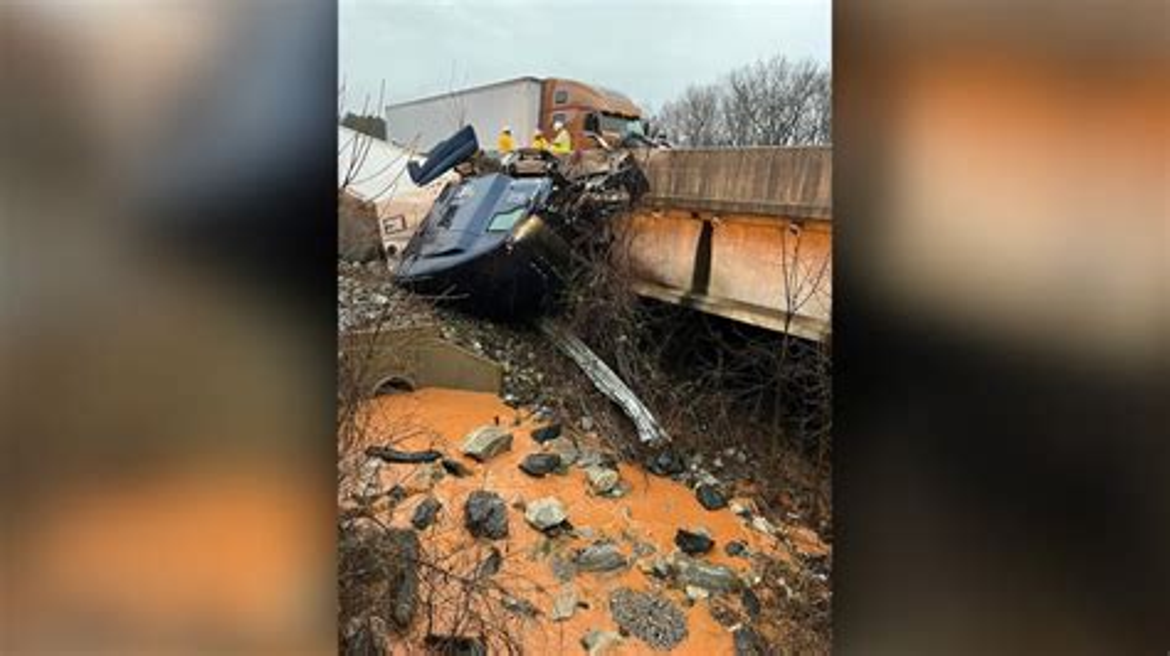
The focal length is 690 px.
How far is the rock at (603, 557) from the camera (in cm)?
264.7
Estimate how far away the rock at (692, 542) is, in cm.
284.2
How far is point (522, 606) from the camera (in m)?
2.340
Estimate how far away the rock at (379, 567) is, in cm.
198.4
